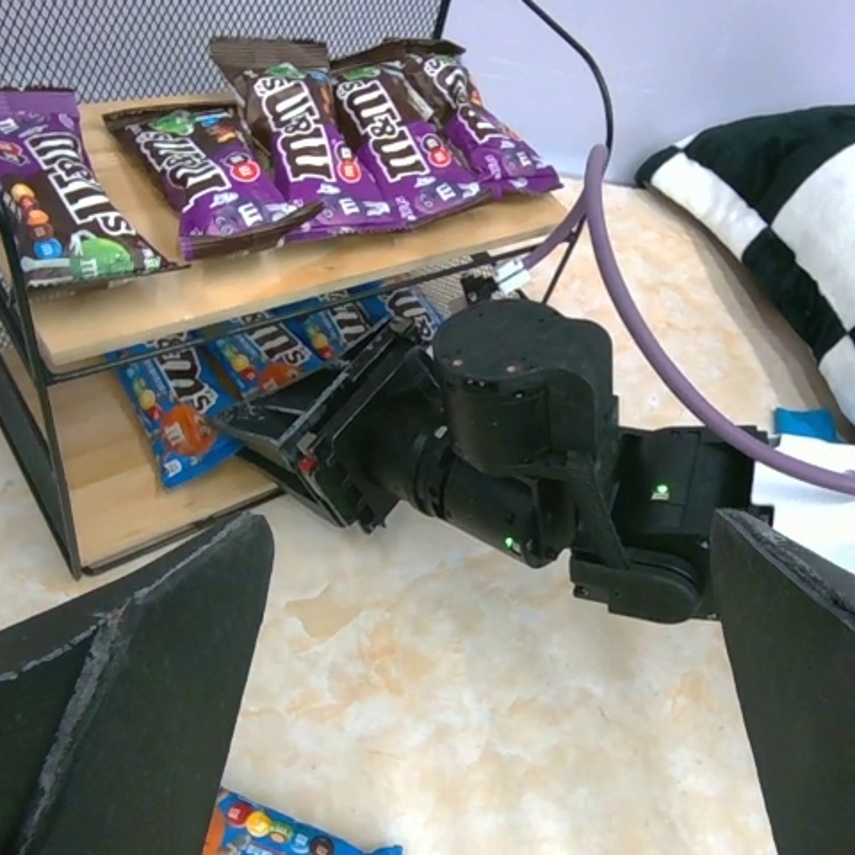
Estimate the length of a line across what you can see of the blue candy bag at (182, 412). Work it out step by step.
Actual span ≈ 5.2 cm
Edge pixels: (145, 428), (231, 393)
Apparent span = √((231 − 145)² + (428 − 393)²) = 93 px
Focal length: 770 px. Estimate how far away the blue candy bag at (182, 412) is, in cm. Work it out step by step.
Depth = focal length × actual span / apparent span = 770 × 5.2 / 93 = 43.1 cm
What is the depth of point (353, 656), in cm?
42.0
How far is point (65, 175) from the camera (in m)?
0.297
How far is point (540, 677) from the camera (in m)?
0.447
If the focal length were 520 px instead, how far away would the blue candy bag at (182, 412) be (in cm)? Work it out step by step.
Depth = focal length × actual span / apparent span = 520 × 5.2 / 93 = 29.1 cm
